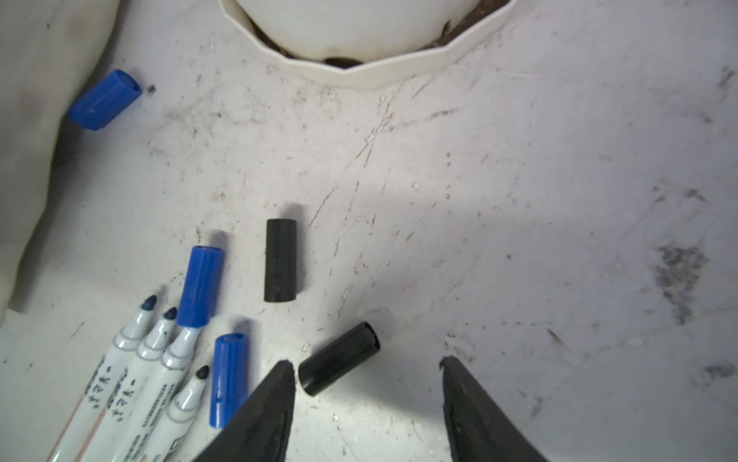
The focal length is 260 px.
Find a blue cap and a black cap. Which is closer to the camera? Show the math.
Blue cap: at (113, 93), depth ≈ 13.7 cm
Black cap: at (280, 273), depth ≈ 11.1 cm
Depths: 11.1 < 13.7
Closer to the camera: black cap
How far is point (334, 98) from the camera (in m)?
0.12
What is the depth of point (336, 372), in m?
0.11
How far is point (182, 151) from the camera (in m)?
0.14
